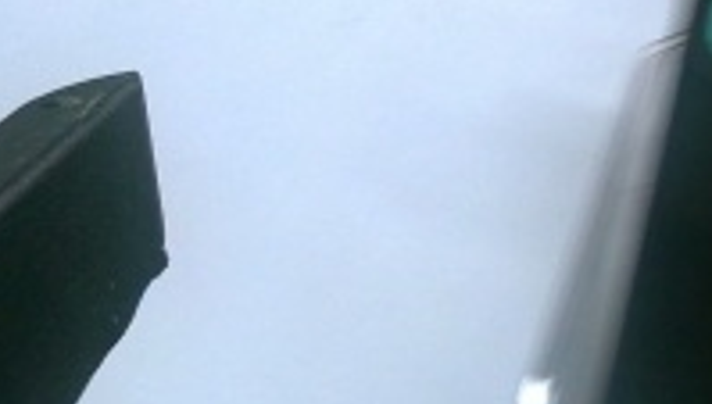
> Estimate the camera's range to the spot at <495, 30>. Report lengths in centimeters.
Its depth is about 28.8 centimeters.
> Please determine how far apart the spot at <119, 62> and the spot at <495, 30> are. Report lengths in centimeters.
Roughly 16.6 centimeters.
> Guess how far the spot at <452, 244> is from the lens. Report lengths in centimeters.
25.0 centimeters or so.
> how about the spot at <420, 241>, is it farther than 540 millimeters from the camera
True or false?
false
